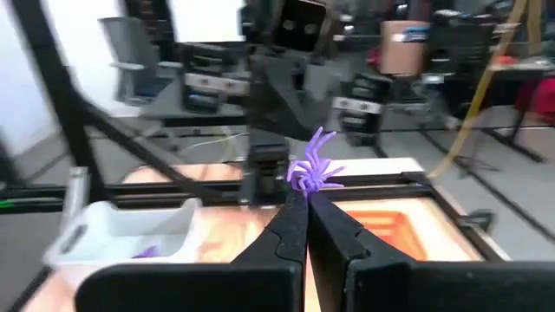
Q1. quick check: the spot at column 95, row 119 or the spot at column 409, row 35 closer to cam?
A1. The spot at column 95, row 119.

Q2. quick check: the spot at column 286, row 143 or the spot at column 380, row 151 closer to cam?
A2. The spot at column 286, row 143.

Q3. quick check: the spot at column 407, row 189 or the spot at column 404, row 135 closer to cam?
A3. The spot at column 407, row 189.

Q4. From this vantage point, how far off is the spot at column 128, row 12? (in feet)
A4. 9.9 feet.

